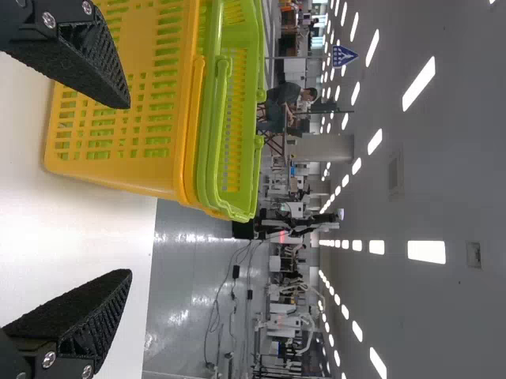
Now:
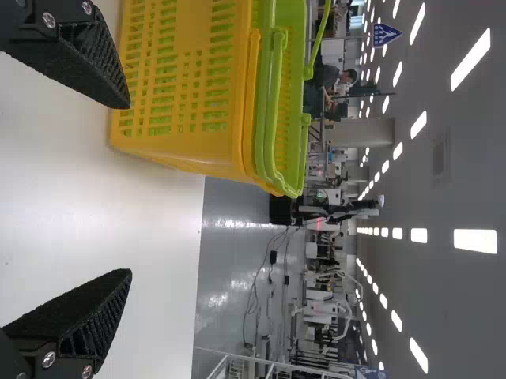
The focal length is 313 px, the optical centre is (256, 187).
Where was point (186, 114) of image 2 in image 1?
[128, 138]
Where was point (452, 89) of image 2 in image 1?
[404, 110]
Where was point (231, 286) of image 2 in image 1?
[192, 303]
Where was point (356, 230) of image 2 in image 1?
[319, 242]
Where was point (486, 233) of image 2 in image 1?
[436, 244]
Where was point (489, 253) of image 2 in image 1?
[439, 263]
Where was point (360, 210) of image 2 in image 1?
[322, 223]
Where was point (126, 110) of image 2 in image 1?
[64, 132]
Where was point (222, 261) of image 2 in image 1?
[182, 278]
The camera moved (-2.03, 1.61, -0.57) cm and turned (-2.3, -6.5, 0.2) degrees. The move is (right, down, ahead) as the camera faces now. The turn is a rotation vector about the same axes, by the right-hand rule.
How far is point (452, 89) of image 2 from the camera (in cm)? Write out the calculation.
Match in image 1: (404, 110)
Lens distortion: small
Without the rotation = (404, 110) rotated by (2.3, 6.5, -0.2) degrees = (452, 90)
Disparity in y = 90 − 89 = 1 px, too small to triangulate
Depth by eye ≈ 463.9 cm
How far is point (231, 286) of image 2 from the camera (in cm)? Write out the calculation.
Match in image 1: (192, 303)
Lens distortion: small
Without the rotation = (192, 303) rotated by (2.3, 6.5, -0.2) degrees = (229, 287)
Disparity in x = 229 − 231 = -2 px, too small to triangulate
Depth by eye ≈ 304.6 cm
